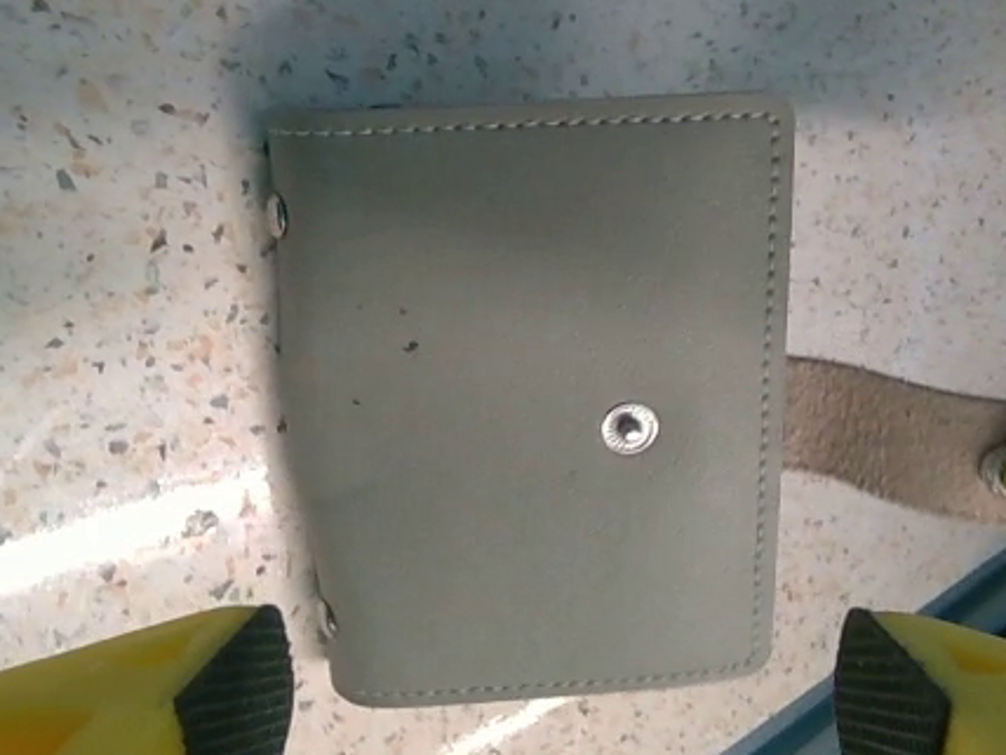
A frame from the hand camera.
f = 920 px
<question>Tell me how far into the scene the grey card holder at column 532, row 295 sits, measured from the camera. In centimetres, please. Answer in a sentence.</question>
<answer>The scene depth at the grey card holder at column 532, row 295 is 14.3 cm.</answer>
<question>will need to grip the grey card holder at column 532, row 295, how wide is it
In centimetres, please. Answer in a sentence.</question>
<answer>Measured across, the grey card holder at column 532, row 295 comes to 8.1 cm.</answer>
